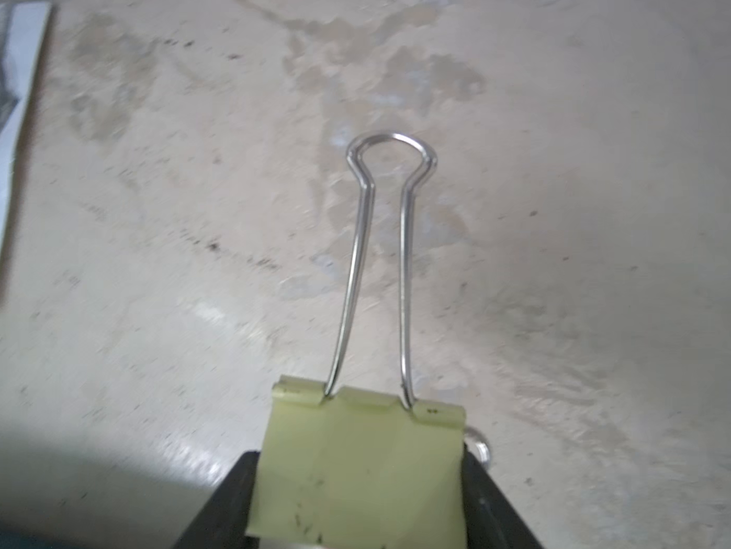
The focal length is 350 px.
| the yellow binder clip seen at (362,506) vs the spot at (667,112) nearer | The yellow binder clip seen at (362,506) |
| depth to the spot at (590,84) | 20.6 cm |
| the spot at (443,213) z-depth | 20.8 cm |
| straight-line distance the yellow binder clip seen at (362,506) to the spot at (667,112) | 24.6 cm |
